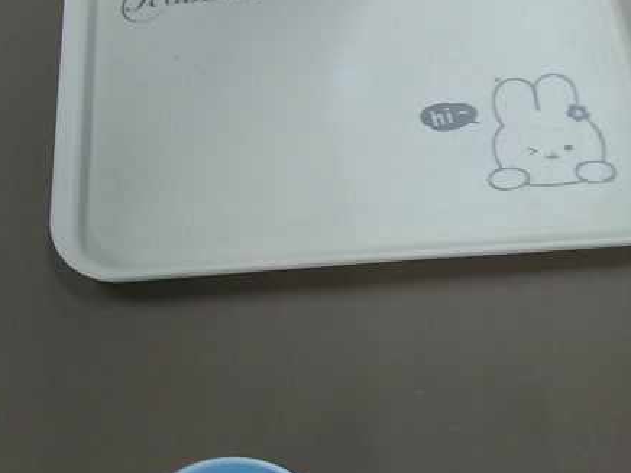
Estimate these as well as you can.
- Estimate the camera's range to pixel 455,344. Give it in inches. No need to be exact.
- Roughly 12 inches
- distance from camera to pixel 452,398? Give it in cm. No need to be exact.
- Roughly 30 centimetres
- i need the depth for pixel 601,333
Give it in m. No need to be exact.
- Roughly 0.31 metres
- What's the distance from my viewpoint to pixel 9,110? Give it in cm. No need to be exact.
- Roughly 36 centimetres
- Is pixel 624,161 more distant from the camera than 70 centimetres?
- No
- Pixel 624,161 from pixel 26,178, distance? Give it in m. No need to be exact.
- Roughly 0.30 metres
